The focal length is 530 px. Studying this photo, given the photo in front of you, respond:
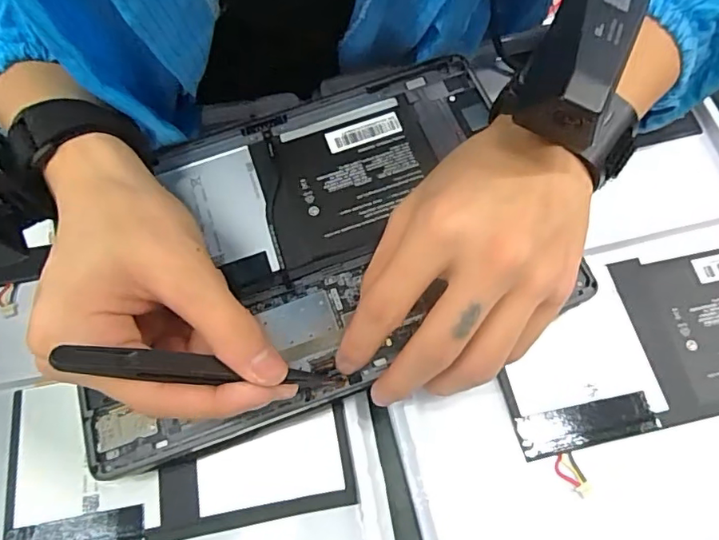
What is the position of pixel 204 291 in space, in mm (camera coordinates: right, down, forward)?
(-61, 8, 212)

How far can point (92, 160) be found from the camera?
0.233m

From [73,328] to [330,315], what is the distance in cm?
11.8

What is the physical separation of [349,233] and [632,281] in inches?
6.34

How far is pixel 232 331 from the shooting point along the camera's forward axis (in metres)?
0.214

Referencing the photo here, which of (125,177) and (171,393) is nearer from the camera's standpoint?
(171,393)

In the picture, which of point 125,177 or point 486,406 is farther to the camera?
point 486,406

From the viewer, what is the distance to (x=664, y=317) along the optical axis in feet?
0.955

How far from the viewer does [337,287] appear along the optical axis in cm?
27.7

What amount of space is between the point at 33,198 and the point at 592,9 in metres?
0.254

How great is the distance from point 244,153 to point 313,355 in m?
0.127

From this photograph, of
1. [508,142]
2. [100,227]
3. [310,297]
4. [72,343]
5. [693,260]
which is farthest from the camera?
[693,260]

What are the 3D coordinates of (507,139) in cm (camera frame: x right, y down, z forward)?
(6.7, -5.9, 24.1)

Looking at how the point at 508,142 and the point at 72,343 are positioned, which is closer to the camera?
the point at 72,343

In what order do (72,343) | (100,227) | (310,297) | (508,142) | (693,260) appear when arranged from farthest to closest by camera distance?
(693,260) → (310,297) → (508,142) → (100,227) → (72,343)

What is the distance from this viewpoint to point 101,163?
0.232m

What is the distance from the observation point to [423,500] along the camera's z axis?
0.861 feet

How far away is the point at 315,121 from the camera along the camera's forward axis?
1.042 feet

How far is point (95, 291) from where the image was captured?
20.0cm

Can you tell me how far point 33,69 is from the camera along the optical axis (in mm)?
269

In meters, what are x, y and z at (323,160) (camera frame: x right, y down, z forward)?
(-0.020, -0.062, 0.305)

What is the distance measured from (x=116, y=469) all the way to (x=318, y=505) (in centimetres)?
9.7

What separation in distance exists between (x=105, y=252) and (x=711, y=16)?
0.296 metres
